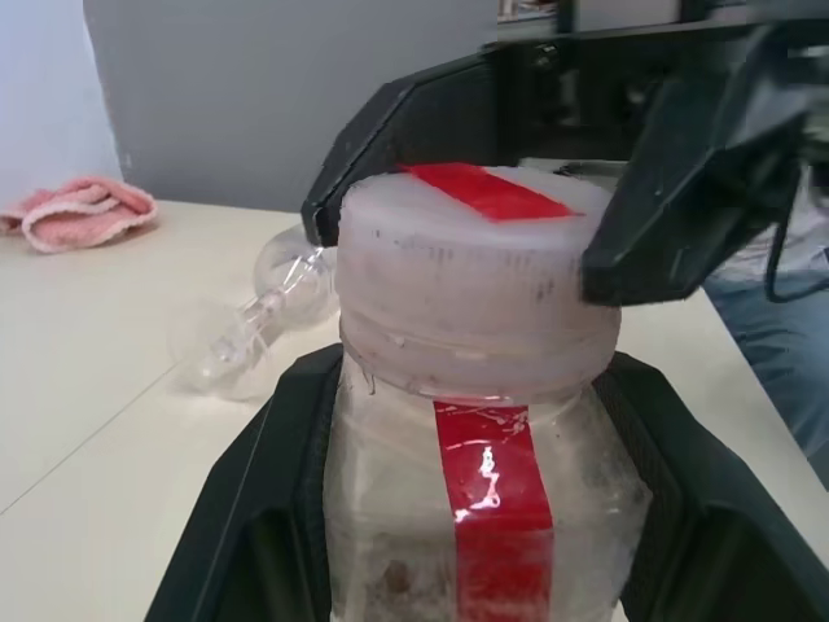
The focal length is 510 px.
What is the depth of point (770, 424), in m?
0.316
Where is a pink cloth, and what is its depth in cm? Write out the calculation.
Pixel: (87, 213)
Opposite edges: (21, 231), (146, 194)
Size in pixels = √((146 - 21)² + (231 - 194)²) = 130 px
True size ≈ 13.2 cm
Depth = focal length · true size / size in pixels = 510 · 13.2 / 130 = 51.8 cm
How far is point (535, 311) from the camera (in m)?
0.060
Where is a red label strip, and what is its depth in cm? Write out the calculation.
Pixel: (499, 504)
Opposite edges: (453, 516), (548, 505)
Size in pixels = √((548 - 453)² + (516 - 505)²) = 96 px
True size ≈ 1.1 cm
Depth = focal length · true size / size in pixels = 510 · 1.1 / 96 = 5.8 cm
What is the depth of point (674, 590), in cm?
6.2
